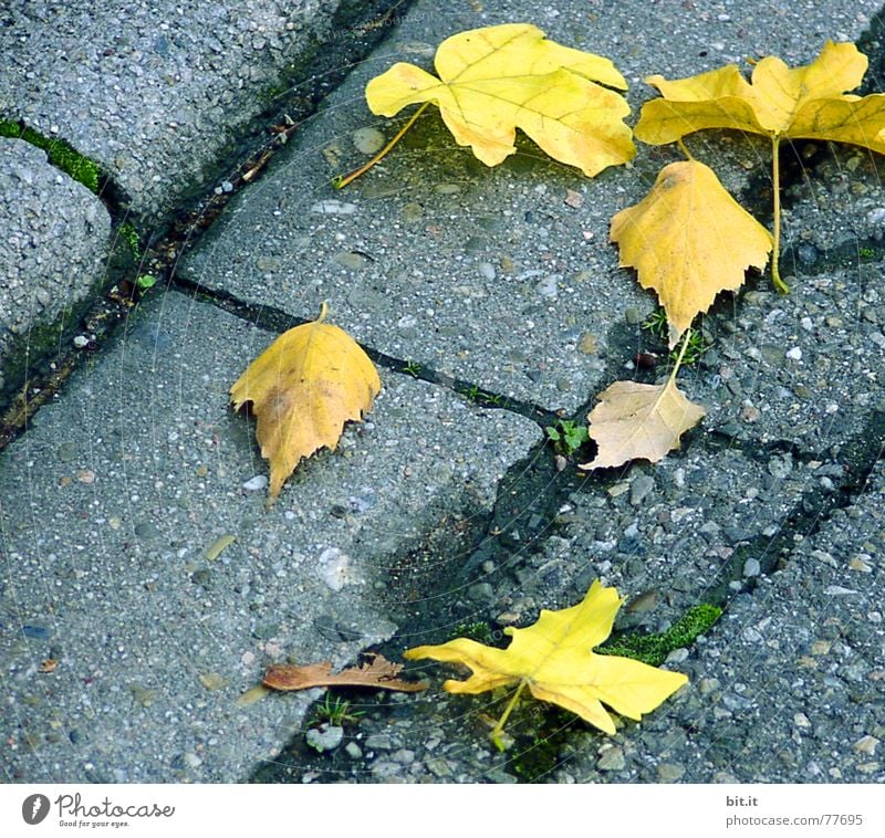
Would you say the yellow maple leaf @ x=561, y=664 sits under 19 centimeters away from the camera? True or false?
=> false
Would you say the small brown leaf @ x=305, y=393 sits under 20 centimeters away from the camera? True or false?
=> false
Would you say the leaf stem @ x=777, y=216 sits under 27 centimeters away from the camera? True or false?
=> false
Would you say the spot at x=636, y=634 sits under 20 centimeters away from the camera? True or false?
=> false
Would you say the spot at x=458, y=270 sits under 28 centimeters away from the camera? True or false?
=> false
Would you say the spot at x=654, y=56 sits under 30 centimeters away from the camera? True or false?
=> false
